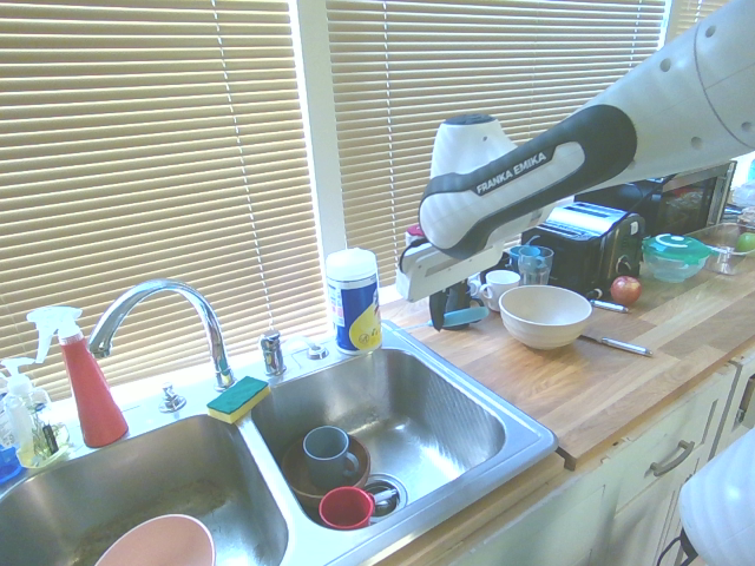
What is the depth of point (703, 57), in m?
0.349
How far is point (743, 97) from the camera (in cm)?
33.7
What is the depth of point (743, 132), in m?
0.356
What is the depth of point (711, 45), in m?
0.345
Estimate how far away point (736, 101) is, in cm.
34.1
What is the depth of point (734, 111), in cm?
34.6
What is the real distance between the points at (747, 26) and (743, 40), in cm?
1.0
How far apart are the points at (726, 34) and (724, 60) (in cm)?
1.9
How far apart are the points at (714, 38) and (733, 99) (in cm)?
4.8
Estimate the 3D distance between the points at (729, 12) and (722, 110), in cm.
6.9
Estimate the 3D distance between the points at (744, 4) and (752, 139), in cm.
9.6
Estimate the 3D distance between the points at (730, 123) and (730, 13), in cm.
7.7
